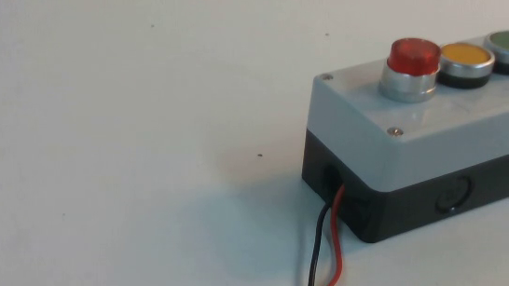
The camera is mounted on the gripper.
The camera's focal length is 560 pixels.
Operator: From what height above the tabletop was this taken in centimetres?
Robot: 21.7
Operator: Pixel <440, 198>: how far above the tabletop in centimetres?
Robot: 2.0
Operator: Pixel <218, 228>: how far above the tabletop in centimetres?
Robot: 0.0
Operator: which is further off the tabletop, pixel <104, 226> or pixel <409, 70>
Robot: pixel <409, 70>
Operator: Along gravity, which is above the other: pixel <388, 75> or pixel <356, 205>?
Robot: pixel <388, 75>
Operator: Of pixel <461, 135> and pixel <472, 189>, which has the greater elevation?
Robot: pixel <461, 135>
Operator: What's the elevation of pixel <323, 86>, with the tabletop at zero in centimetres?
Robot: 6.8
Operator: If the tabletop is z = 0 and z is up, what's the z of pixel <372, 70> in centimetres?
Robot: 6.9
